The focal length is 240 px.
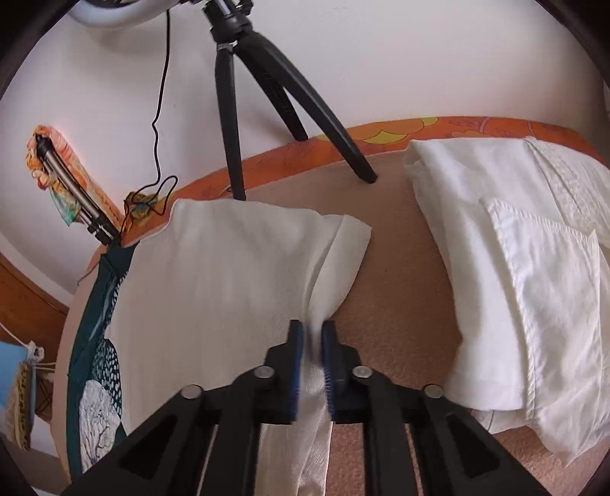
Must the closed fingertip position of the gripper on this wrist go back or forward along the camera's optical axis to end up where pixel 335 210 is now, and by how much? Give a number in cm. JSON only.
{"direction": "forward", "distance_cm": 4.5}

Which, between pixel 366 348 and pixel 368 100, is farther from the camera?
pixel 368 100

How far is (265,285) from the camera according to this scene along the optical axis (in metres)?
0.148

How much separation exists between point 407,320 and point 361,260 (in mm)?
46

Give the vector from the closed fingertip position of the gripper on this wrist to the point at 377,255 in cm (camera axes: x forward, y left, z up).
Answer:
(0.9, -4.1, 4.0)

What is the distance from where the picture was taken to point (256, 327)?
0.139m

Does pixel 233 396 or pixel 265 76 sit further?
pixel 265 76

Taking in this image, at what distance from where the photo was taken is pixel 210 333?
0.149m

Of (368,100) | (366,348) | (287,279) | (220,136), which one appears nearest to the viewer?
(366,348)

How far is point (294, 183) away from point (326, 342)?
6.56 inches

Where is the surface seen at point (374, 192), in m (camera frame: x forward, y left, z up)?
(0.165, -0.050, 0.052)

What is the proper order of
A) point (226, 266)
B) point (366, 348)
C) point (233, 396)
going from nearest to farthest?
point (233, 396)
point (366, 348)
point (226, 266)

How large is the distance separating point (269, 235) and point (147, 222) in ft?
1.001

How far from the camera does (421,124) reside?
0.215 meters

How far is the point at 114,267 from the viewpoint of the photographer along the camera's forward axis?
26.5cm

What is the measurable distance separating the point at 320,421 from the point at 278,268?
0.095 metres

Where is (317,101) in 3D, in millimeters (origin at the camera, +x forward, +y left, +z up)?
(134, -7, 111)

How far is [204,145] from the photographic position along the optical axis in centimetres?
27.1

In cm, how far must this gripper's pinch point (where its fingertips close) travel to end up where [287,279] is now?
3.2

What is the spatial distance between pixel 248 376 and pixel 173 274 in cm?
16.2

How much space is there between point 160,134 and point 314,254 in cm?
29.7

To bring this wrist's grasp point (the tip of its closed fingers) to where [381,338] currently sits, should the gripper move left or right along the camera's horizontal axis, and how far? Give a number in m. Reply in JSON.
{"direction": "right", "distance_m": 0.038}

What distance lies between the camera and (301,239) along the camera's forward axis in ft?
0.495

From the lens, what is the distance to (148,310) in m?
0.189

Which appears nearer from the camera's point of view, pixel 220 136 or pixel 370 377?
pixel 370 377

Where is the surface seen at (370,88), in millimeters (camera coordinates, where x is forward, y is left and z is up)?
(198, -70, 190)

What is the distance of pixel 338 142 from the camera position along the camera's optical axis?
0.154 m
